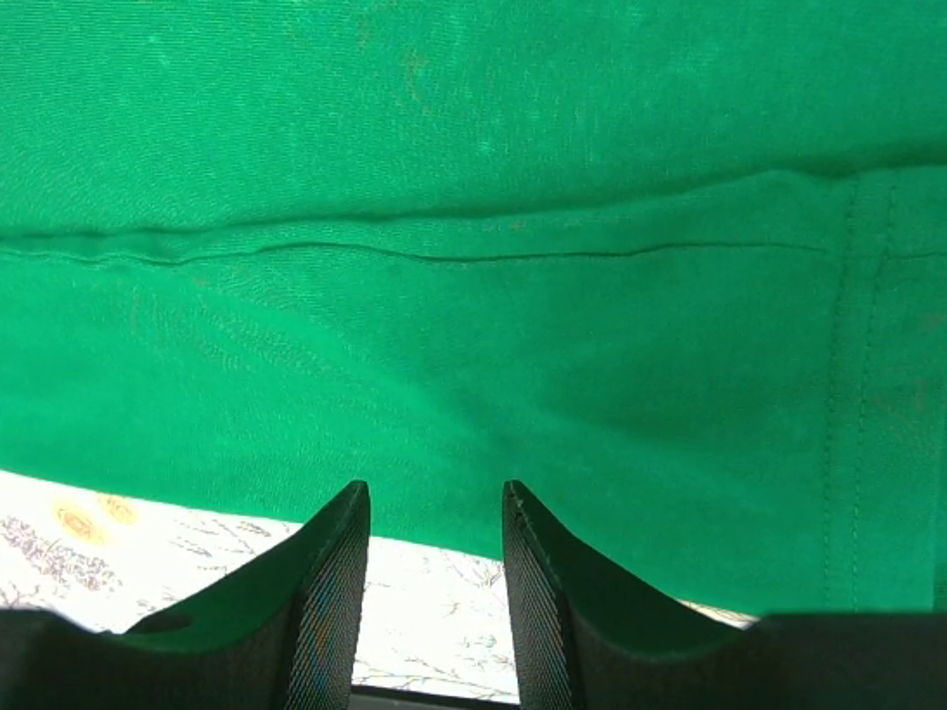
Estimate how much forward motion is left before the fingertips draw level with the green cloth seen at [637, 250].
A: 16 centimetres B: 9 centimetres C: 3 centimetres D: 6 centimetres
C
Left/right offset of the green cloth with respect to the end effector?
A: 4 centimetres right B: 4 centimetres left
A
